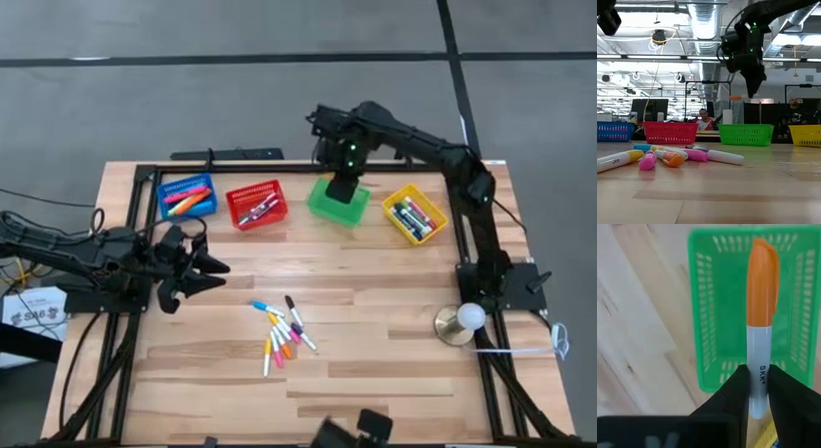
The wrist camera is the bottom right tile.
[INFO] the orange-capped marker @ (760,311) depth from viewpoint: 8 cm
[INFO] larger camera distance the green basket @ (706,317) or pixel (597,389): Pixel (597,389)
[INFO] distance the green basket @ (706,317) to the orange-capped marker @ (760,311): 13 cm
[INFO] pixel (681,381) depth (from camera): 28 cm
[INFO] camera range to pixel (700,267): 19 cm
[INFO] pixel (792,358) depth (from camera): 23 cm
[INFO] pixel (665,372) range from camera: 28 cm
